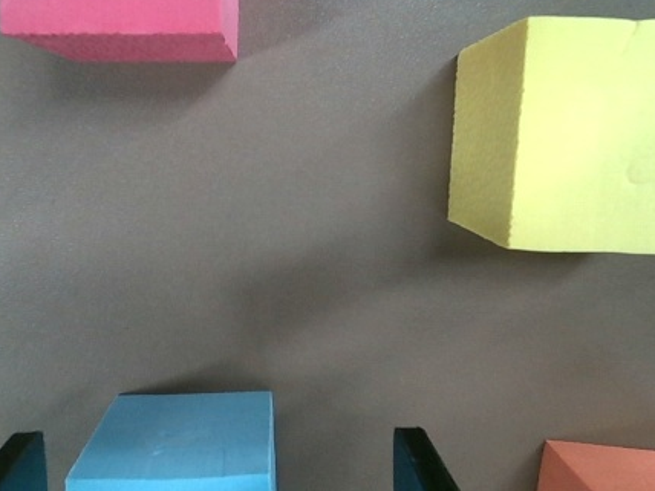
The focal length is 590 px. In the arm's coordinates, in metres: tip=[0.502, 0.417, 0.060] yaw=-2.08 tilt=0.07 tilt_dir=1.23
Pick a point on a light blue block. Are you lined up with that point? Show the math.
Light blue block: pixel (172, 482)
Where the gripper would land: (240, 360)
Error right in the picture: about -0.015 m
Error up in the picture: about -0.015 m
Picture right, in the arm's axes = (cos(yaw), sin(yaw)) = (cos(-2.08), sin(-2.08)) = (-0.487, -0.873)
Picture up, in the arm's axes = (-sin(yaw), cos(yaw)) = (0.873, -0.487)
Move = error right * picture right + error up * picture up = -0.015 * (-0.487, -0.873) + (-0.015) * (0.873, -0.487) = (-0.006, 0.020) m
New position = tip + move = (0.502, 0.417) + (-0.006, 0.020) = (0.496, 0.437) m
Length of the move = sqrt((-0.006)^2 + 0.020^2) = 0.021 m
Lined up (within 0.02 m)? 0.021 >= 0.02, so no
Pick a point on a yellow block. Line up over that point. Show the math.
Yellow block: pixel (600, 126)
Where the gripper would land: (240, 360)
Error right in the picture: about 0.099 m
Error up in the picture: about 0.085 m
Picture right, in the arm's axes = (cos(yaw), sin(yaw)) = (cos(-2.08), sin(-2.08)) = (-0.487, -0.873)
Picture up, in the arm's axes = (-sin(yaw), cos(yaw)) = (0.873, -0.487)
Move = error right * picture right + error up * picture up = 0.099 * (-0.487, -0.873) + 0.085 * (0.873, -0.487) = (0.026, -0.128) m
New position = tip + move = (0.502, 0.417) + (0.026, -0.128) = (0.528, 0.289) m
Length of the move = sqrt(0.026^2 + (-0.128)^2) = 0.131 m
Lined up already (within 0.02 m)? 0.131 >= 0.02, so no
